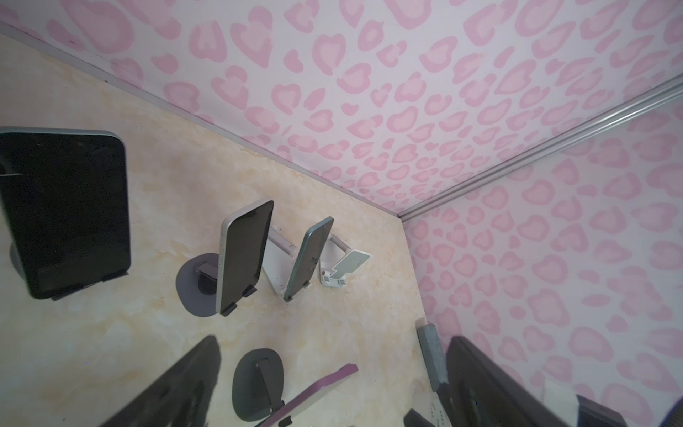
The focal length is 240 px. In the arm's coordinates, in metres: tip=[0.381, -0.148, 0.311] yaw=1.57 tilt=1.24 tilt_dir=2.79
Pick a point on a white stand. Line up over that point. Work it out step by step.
White stand: at (335, 270)
Where the gripper would land: (142, 380)
Error right in the picture ~ 0.267 m
Error up in the picture ~ 0.188 m
Picture right, in the arm's axes = (cos(yaw), sin(yaw)) = (cos(1.57), sin(1.57)) = (0.001, 1.000)
Picture up, in the arm's axes = (-sin(yaw), cos(yaw)) = (-1.000, 0.001)
Move = error right * picture right + error up * picture up = 0.267 * (0.001, 1.000) + 0.188 * (-1.000, 0.001) = (-0.188, 0.267) m
Target = tip + move = (0.381, -0.148) + (-0.188, 0.267) = (0.193, 0.119) m
Distance to move = sqrt((-0.188)**2 + 0.267**2) = 0.327 m
Lined up before the move (within 0.02 m)? 0.327 >= 0.02, so no
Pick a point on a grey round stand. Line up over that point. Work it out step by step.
Grey round stand: at (197, 301)
Where the gripper would land: (142, 380)
Error right in the picture ~ 0.032 m
Error up in the picture ~ 0.088 m
Picture right, in the arm's axes = (cos(yaw), sin(yaw)) = (cos(1.57), sin(1.57)) = (0.001, 1.000)
Picture up, in the arm's axes = (-sin(yaw), cos(yaw)) = (-1.000, 0.001)
Move = error right * picture right + error up * picture up = 0.032 * (0.001, 1.000) + 0.088 * (-1.000, 0.001) = (-0.088, 0.032) m
Target = tip + move = (0.381, -0.148) + (-0.088, 0.032) = (0.293, -0.116) m
Distance to move = sqrt((-0.088)**2 + 0.032**2) = 0.094 m
Lined up before the move (within 0.02 m)? 0.094 >= 0.02, so no
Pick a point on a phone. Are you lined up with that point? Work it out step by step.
Phone: at (245, 227)
Where the gripper would land: (142, 380)
Error right in the picture ~ 0.011 m
Error up in the picture ~ 0.122 m
Picture right, in the arm's axes = (cos(yaw), sin(yaw)) = (cos(1.57), sin(1.57)) = (0.001, 1.000)
Picture up, in the arm's axes = (-sin(yaw), cos(yaw)) = (-1.000, 0.001)
Move = error right * picture right + error up * picture up = 0.011 * (0.001, 1.000) + 0.122 * (-1.000, 0.001) = (-0.122, 0.011) m
Target = tip + move = (0.381, -0.148) + (-0.122, 0.011) = (0.259, -0.137) m
Distance to move = sqrt((-0.122)**2 + 0.011**2) = 0.122 m
Lined up (within 0.02 m)? 0.122 >= 0.02, so no
